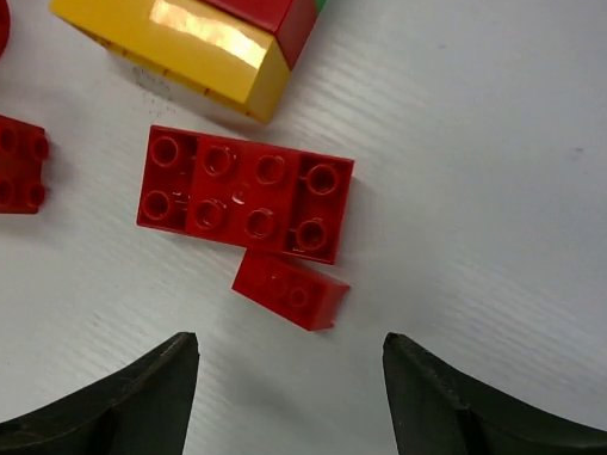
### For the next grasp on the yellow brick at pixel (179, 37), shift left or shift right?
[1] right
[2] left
[2]

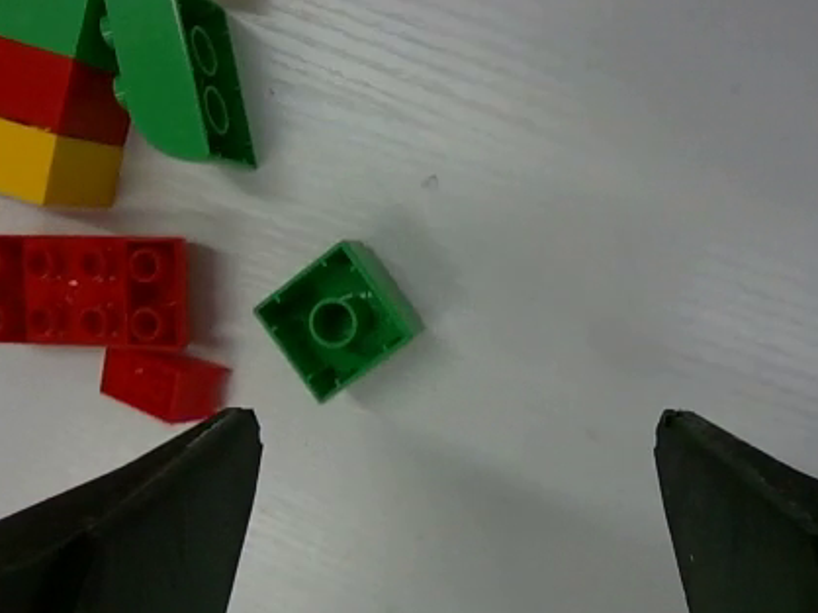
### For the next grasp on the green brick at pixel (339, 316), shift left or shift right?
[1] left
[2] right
[1]

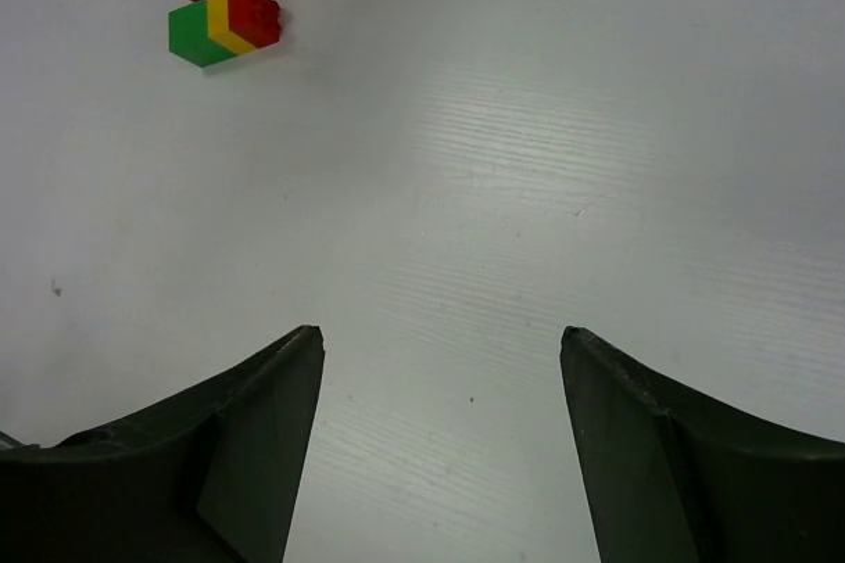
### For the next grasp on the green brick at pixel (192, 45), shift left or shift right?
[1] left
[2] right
[1]

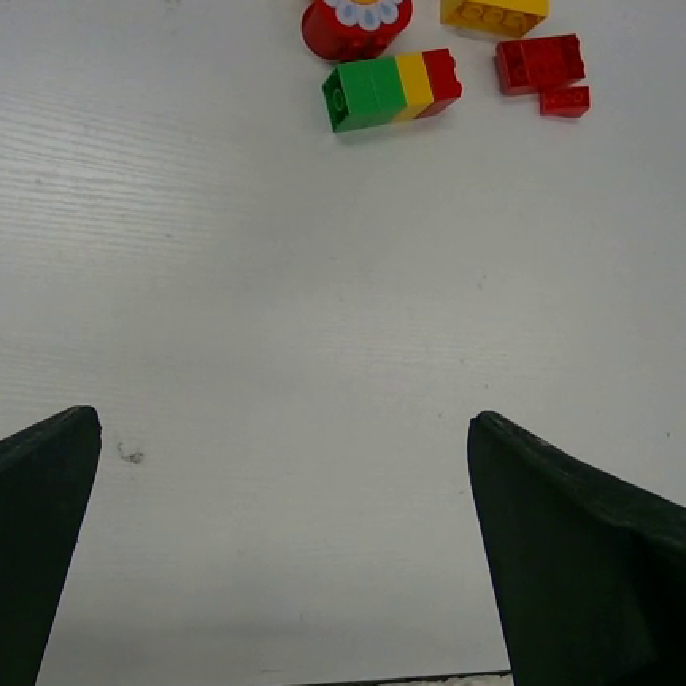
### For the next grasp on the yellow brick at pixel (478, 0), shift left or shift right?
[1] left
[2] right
[2]

